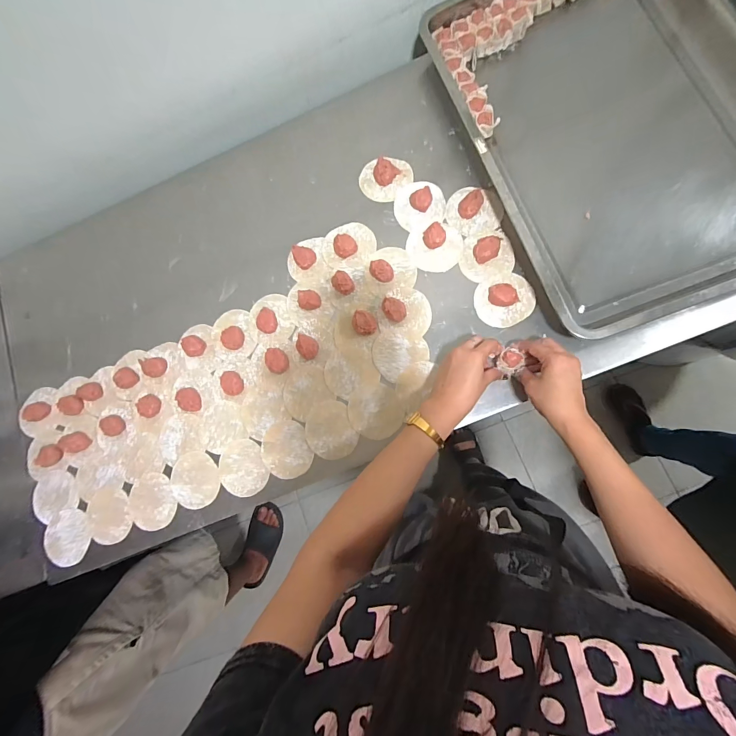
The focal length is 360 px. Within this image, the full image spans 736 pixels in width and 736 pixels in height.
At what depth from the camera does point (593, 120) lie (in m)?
0.645

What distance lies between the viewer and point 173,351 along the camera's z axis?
0.599 meters

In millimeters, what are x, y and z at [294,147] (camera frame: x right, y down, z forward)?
(-130, -392, 643)

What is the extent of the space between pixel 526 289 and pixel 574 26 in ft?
1.568

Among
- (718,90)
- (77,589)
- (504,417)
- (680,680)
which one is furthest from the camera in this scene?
(504,417)

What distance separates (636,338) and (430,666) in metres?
0.518

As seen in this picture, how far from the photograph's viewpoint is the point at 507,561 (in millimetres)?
299

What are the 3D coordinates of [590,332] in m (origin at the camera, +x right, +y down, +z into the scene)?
(0.286, -0.045, 0.463)

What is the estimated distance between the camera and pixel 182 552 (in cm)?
93.0

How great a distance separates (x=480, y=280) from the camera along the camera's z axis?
1.782 ft

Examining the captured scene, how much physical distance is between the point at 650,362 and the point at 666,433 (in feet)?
0.932

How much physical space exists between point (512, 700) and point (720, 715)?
8.4 centimetres

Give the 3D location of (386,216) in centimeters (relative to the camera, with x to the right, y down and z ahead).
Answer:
(3.1, -24.7, 58.6)

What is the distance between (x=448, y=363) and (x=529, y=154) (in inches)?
20.44

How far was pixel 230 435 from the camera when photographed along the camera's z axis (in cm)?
56.5

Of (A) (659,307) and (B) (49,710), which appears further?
(B) (49,710)

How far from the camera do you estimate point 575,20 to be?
606 millimetres

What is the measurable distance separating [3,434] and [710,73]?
4.280 feet

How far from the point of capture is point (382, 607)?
19.9 cm

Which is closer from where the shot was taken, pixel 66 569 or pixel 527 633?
pixel 527 633

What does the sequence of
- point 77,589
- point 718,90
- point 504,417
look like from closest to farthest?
point 718,90, point 77,589, point 504,417

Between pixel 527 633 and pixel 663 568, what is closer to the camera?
pixel 527 633

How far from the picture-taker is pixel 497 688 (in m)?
0.164
